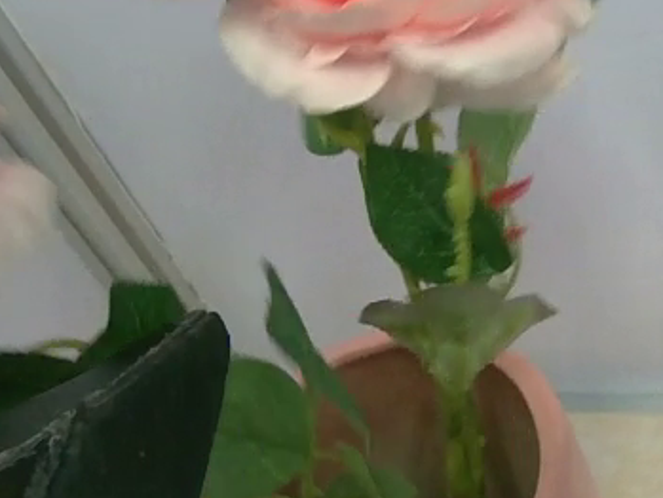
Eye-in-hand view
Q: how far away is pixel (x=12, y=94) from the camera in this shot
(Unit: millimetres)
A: Looks like 433 millimetres.
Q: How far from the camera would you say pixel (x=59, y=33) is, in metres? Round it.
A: That's 0.42 metres.
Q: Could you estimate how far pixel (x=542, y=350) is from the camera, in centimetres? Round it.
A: Around 49 centimetres.
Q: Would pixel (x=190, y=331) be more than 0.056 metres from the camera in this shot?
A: yes
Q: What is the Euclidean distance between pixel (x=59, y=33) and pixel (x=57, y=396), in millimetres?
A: About 351 millimetres apart.
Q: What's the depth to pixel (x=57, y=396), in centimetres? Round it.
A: 11 centimetres.
